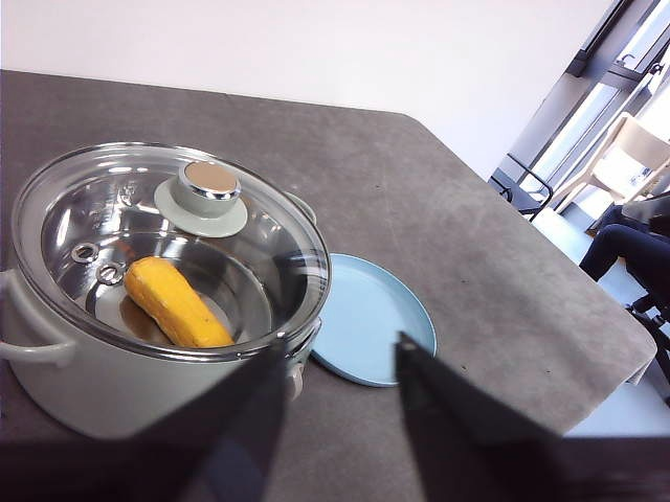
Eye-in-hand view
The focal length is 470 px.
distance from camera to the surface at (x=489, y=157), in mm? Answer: ~1668 mm
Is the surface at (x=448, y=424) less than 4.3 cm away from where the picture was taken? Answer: no
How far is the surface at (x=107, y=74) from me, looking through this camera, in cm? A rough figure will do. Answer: ~76 cm
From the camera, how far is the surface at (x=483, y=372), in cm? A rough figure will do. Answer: ~61 cm
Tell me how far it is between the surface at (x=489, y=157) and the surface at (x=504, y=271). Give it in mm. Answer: ~944 mm
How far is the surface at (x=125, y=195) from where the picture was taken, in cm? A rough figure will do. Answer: ~42 cm
